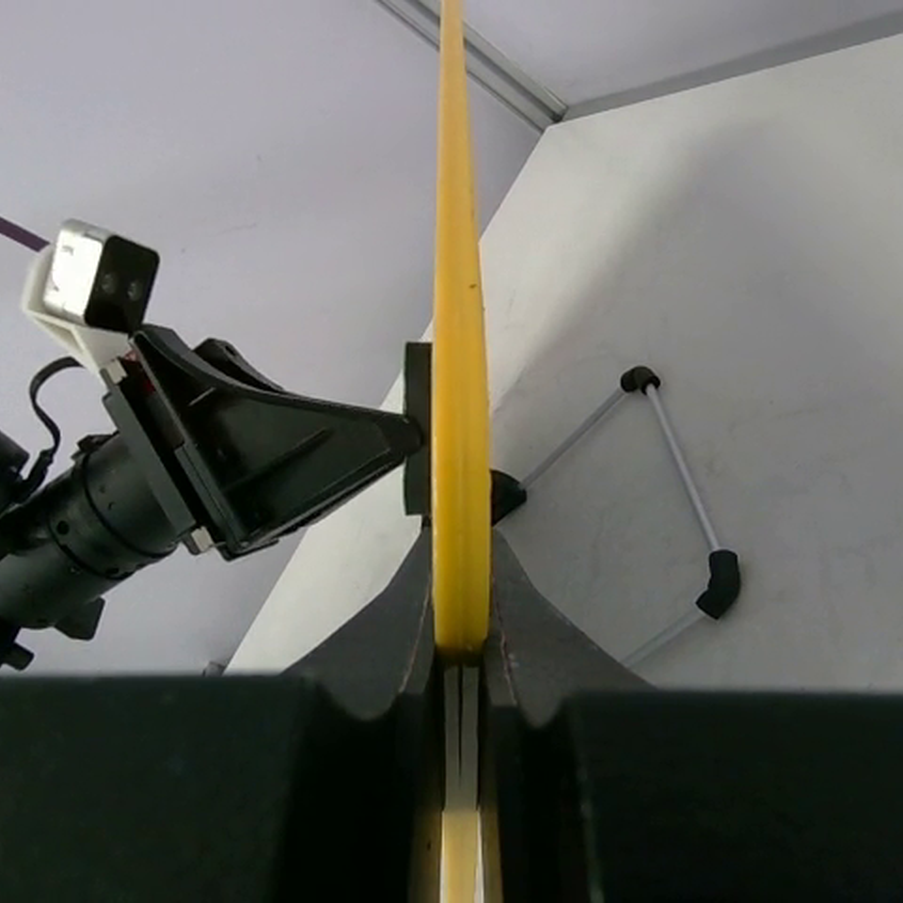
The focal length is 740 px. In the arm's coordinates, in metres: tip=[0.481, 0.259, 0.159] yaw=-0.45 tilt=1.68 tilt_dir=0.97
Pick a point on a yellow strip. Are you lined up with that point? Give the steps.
Yellow strip: pixel (459, 450)
Where the gripper would land if lowered vertically: (872, 762)
Error right in the image ≈ 0.042 m (measured parallel to the ground, though from here the point appears left of the landing spot)
Error up in the image ≈ -0.033 m (measured parallel to the ground, though from here the point appears above the landing spot)
Image right, in the arm's axes = (cos(yaw), sin(yaw)) = (cos(-0.45), sin(-0.45)) = (0.900, -0.435)
Image up, in the arm's axes = (-sin(yaw), cos(yaw)) = (0.435, 0.900)
Move = error right · image right + error up · image up = 0.042 · (0.900, -0.435) + (-0.033) · (0.435, 0.900) = (0.023, -0.048) m
Goal = tip + move = (0.481, 0.259) + (0.023, -0.048) = (0.504, 0.211) m
Distance to move = √(0.023² + (-0.048)²) = 0.053 m
Lined up (within 0.02 m)? 0.053 ≥ 0.02, so no
